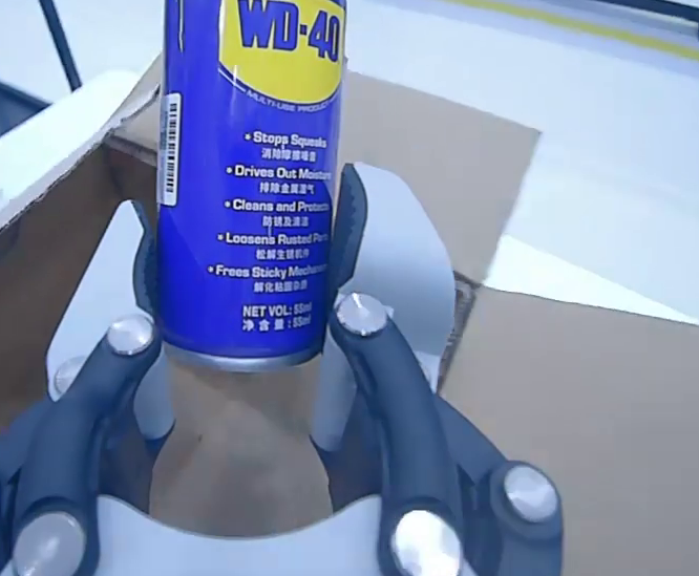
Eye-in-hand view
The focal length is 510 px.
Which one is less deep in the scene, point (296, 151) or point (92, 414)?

point (92, 414)

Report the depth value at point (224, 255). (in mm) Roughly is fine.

approximately 104 mm

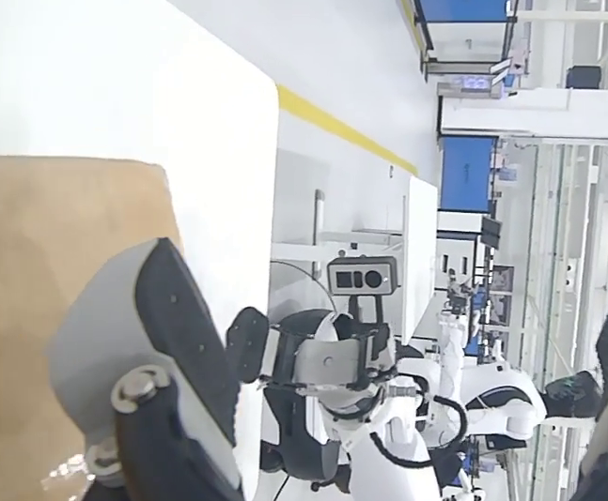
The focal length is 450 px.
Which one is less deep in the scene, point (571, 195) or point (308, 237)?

point (308, 237)

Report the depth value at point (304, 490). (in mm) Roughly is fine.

approximately 2663 mm

